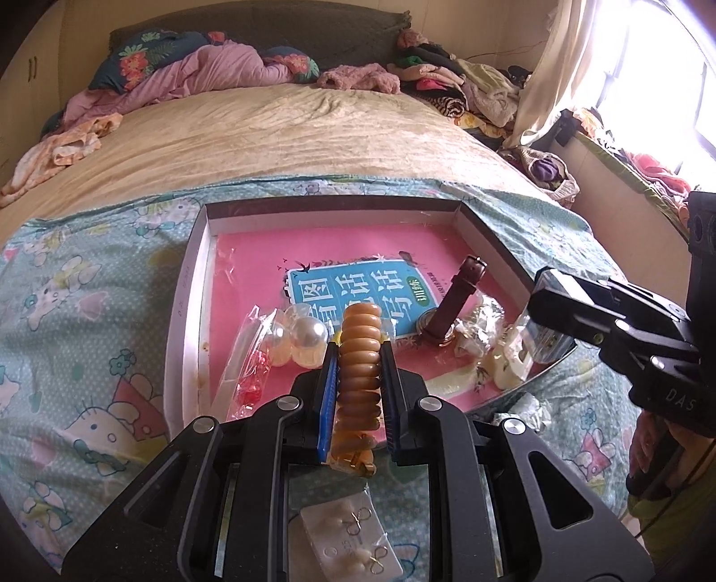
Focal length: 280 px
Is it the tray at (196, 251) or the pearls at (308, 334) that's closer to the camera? the pearls
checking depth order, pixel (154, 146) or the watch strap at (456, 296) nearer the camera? the watch strap at (456, 296)
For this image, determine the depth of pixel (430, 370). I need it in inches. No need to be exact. 8 in
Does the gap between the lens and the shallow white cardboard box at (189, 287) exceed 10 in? no
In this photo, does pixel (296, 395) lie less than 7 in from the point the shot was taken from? yes
